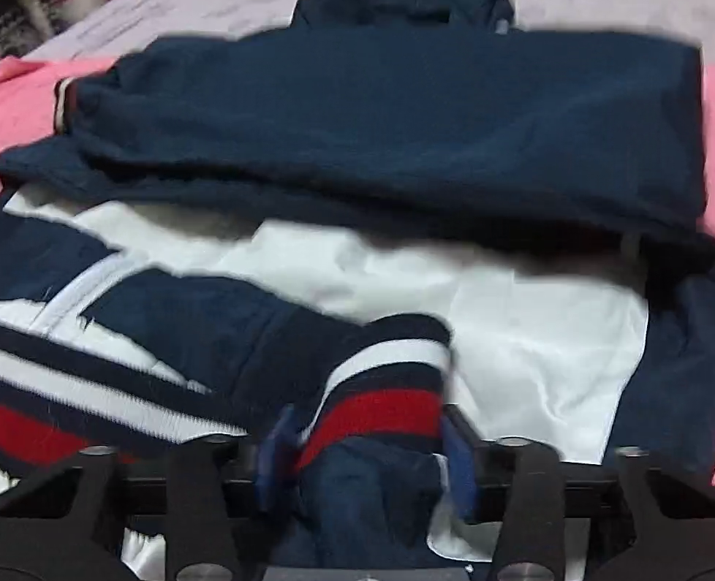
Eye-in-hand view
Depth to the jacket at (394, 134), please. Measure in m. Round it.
0.24 meters
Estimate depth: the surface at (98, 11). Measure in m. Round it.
0.79 meters
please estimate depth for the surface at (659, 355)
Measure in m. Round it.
0.16 meters
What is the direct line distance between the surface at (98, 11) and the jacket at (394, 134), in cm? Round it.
83 centimeters
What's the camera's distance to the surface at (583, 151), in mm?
197 millimeters
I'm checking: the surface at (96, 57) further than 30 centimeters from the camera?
Yes
